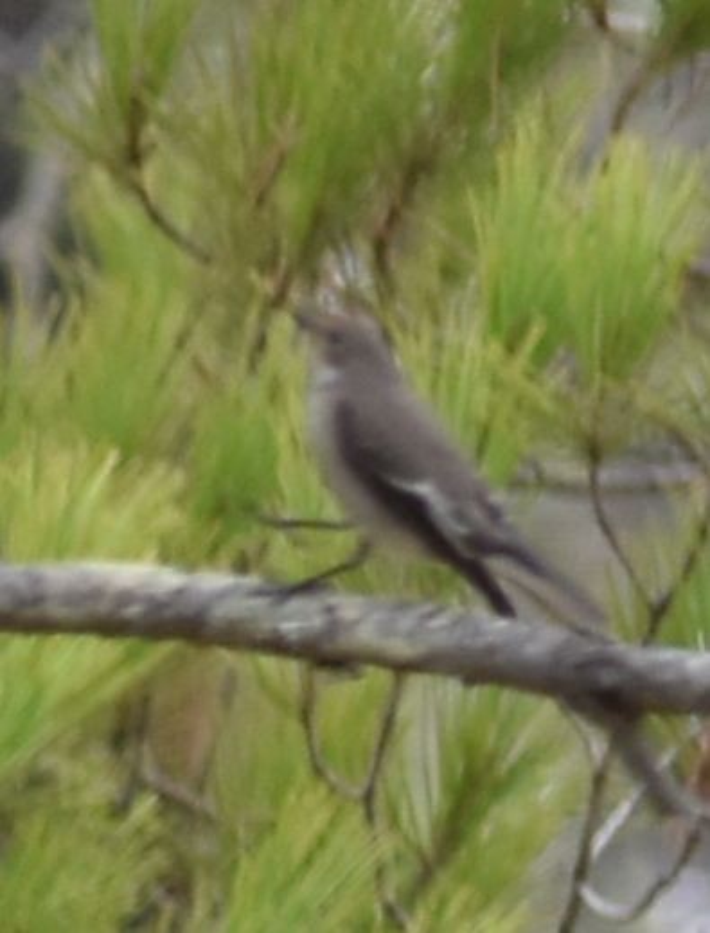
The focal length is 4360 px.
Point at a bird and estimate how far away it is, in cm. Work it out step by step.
Position in the image: (414, 473)
Edges: (295, 311), (583, 628)
Span in pixels = √((583 - 295)² + (628 - 311)²) = 428 px
Physical span ≈ 12.5 cm
Depth = focal length × physical span / span in pixels = 4360 × 12.5 / 428 = 127.3 cm
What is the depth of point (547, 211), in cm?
117.5
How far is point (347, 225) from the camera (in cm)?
128.7
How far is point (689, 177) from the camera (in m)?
1.189
